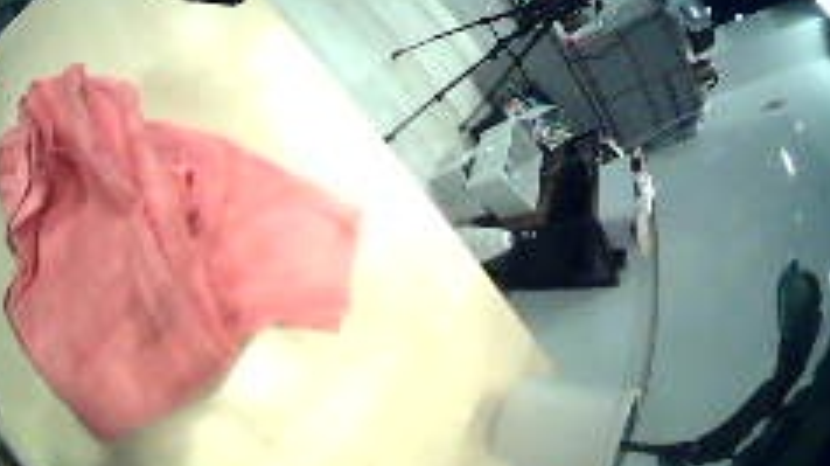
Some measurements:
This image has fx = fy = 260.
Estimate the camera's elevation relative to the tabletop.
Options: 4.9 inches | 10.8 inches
10.8 inches

